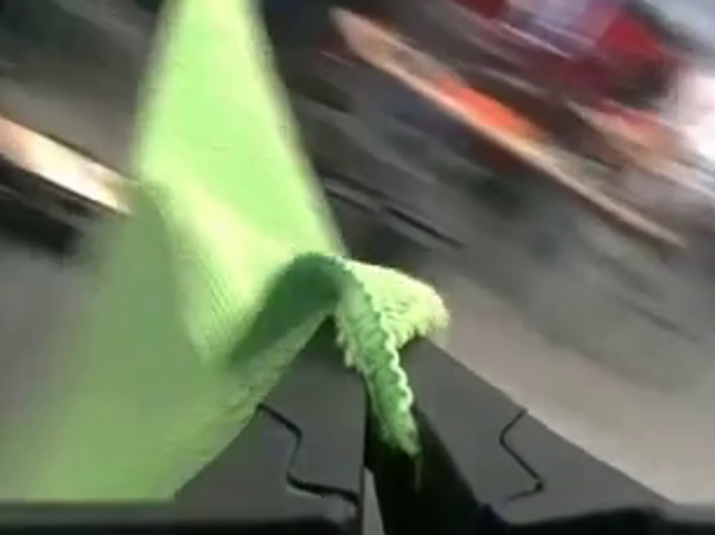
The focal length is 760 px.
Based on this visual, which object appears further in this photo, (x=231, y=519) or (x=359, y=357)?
(x=359, y=357)

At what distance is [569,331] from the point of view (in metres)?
3.54

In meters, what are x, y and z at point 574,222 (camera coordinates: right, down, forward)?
(1.011, -0.220, 3.651)

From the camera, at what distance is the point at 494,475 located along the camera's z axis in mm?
65

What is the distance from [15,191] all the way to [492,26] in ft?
10.33

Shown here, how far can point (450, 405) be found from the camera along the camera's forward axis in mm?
78

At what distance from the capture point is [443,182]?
3639 mm

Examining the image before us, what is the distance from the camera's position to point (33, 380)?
0.56m

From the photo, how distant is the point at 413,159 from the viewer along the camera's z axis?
3.58m

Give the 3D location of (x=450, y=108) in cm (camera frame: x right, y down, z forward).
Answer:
(43.6, -76.2, 360.2)

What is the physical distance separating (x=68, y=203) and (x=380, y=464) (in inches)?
27.71

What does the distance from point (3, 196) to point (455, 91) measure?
3.10 m

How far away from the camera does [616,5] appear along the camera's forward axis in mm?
3455

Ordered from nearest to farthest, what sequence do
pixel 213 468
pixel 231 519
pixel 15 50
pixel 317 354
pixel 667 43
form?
pixel 231 519 < pixel 213 468 < pixel 317 354 < pixel 15 50 < pixel 667 43

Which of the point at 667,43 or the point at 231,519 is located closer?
the point at 231,519

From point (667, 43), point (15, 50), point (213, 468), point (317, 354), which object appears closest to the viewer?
point (213, 468)

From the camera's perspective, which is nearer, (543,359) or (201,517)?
(201,517)

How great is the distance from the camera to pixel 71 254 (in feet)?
2.33

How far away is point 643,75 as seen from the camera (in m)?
3.50

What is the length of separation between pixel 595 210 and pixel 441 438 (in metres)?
3.73

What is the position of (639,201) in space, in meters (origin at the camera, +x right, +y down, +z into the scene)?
(1.295, -0.313, 3.600)

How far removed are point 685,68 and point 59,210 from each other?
3384mm
